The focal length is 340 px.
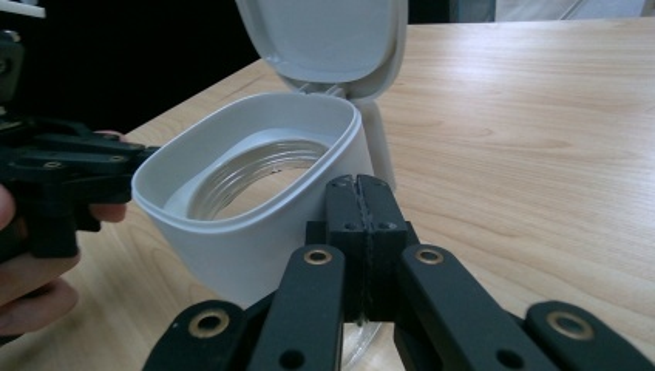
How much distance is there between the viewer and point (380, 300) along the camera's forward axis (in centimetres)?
8.1

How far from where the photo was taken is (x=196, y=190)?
162 mm

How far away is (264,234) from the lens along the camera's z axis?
0.09 metres

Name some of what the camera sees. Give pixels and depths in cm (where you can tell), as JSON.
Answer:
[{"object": "lid", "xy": [325, 39]}, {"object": "collar", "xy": [246, 232], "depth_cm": 8.9}]

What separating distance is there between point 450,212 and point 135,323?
20.0cm

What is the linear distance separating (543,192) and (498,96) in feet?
0.41

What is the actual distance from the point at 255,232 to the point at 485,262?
0.443 ft

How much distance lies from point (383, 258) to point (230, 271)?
0.152 feet

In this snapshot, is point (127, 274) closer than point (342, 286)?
No

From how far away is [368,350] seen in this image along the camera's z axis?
15.3 centimetres

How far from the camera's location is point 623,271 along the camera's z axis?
154mm

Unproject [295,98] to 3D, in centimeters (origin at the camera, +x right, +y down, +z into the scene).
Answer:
(-1.6, -4.4, 16.9)

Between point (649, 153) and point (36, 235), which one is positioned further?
point (649, 153)

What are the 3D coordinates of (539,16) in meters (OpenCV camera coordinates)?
(1.285, -1.019, 2.009)

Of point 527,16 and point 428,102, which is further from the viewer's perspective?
point 527,16

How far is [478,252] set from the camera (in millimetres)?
180

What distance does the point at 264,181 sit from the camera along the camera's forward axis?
28.0 centimetres

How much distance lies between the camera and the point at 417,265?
6.9 centimetres
